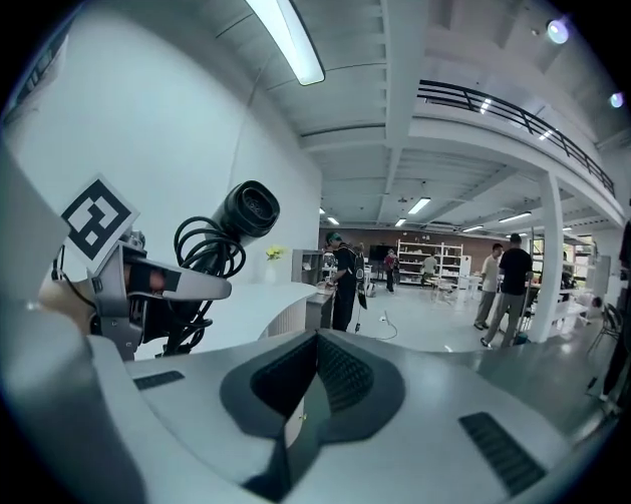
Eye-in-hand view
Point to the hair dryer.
(248, 210)

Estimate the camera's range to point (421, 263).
4.17 m

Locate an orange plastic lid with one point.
No orange plastic lid in view, so I can't say.

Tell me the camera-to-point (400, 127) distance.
1.19 m

